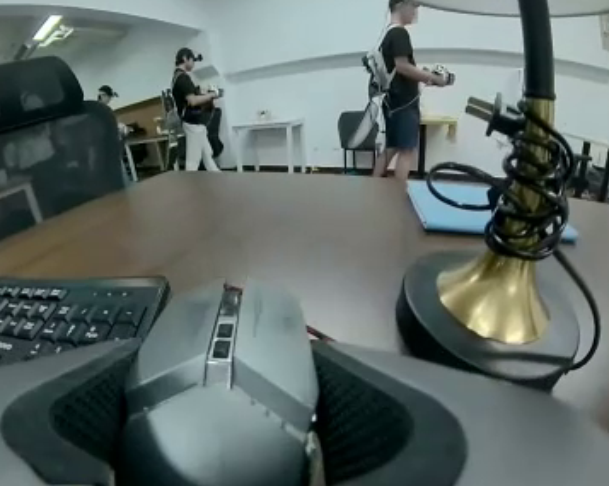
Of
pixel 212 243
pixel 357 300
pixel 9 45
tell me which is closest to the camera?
pixel 357 300

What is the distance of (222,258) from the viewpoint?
25.9 cm

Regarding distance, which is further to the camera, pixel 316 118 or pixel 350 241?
pixel 316 118

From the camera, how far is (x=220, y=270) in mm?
242

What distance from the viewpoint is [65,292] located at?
156 millimetres

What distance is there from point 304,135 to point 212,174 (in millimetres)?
3207

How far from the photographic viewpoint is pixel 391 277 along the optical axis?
0.236m

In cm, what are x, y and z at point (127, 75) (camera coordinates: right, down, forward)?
(-315.6, -317.9, 343.4)

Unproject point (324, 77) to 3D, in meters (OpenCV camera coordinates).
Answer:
(0.366, -2.094, 3.007)

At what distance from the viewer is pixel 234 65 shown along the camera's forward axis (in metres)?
3.069

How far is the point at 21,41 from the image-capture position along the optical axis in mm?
1932

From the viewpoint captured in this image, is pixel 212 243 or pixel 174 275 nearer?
pixel 174 275

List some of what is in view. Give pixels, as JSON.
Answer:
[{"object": "mouse", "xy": [226, 393]}]

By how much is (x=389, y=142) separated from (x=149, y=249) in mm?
2018

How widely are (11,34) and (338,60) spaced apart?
5.704 meters

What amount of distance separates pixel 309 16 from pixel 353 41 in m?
0.638

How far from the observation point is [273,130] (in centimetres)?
356.4

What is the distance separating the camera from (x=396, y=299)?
0.211m
